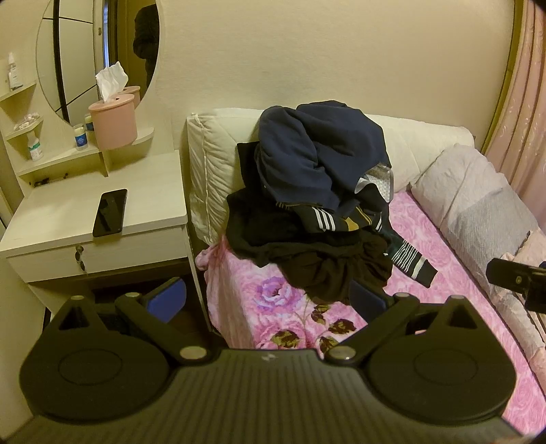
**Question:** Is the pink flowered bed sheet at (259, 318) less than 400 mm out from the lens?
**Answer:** no

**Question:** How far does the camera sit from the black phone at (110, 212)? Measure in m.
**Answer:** The black phone at (110, 212) sits about 0.593 m away.

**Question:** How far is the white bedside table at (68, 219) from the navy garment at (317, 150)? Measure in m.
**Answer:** It's about 0.752 m.

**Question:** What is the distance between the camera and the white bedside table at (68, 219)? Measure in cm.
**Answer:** Somewhere near 57.7 cm.

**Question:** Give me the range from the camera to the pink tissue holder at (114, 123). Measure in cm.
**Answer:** Depth: 60.9 cm.

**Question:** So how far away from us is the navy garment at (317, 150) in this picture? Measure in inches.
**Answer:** About 25.0 in from the camera.

